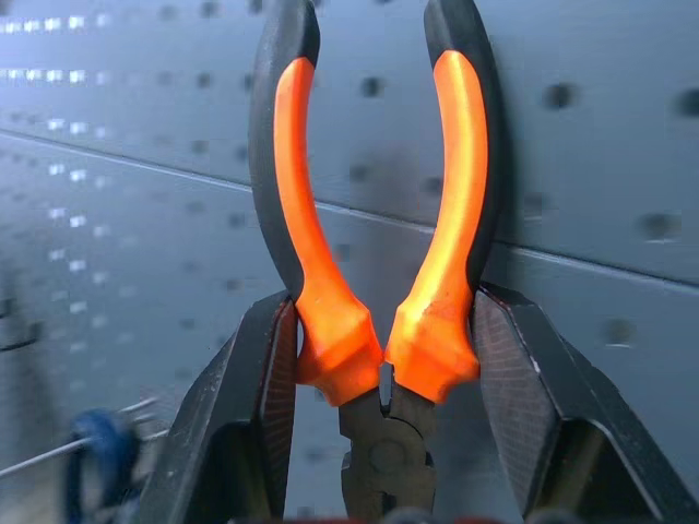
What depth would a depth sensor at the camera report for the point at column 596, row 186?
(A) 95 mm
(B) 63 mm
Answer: A
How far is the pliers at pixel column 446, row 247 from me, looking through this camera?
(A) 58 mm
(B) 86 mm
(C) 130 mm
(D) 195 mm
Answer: B
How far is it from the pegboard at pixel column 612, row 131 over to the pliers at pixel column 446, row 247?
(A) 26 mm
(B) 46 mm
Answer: B
